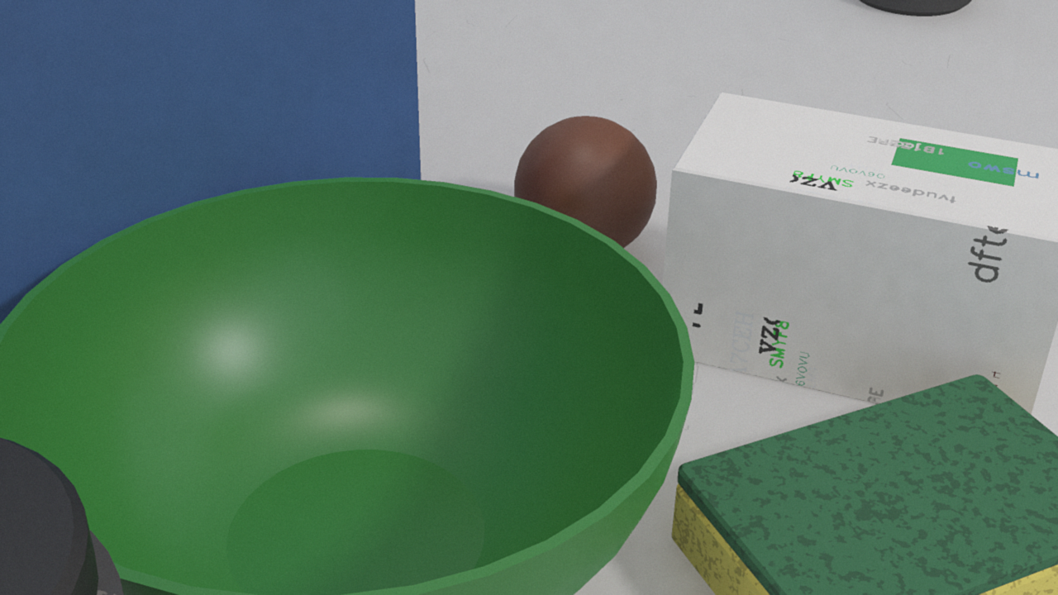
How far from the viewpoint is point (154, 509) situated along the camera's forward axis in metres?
0.390

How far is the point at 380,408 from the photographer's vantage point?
438 millimetres

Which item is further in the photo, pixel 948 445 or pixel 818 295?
pixel 818 295

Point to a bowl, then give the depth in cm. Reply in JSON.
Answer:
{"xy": [353, 392], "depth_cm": 43.9}

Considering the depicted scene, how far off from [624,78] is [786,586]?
38.7cm

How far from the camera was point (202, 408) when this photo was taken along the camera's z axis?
0.420m

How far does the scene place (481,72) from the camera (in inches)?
27.00

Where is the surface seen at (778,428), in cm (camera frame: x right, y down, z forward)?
(8.4, 4.4, 44.6)

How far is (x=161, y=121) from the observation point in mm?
403

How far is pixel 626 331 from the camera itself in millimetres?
399

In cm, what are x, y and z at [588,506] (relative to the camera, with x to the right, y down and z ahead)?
(1.7, 6.0, 38.1)

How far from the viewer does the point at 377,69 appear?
0.453m

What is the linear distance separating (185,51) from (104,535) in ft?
0.473

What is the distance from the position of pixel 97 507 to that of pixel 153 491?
2.3 centimetres

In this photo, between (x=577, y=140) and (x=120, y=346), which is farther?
(x=577, y=140)

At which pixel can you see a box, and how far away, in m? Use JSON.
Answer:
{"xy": [863, 251], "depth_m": 0.429}

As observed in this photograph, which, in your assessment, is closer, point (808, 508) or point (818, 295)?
point (808, 508)

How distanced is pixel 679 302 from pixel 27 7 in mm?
231

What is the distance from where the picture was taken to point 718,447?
0.437 metres
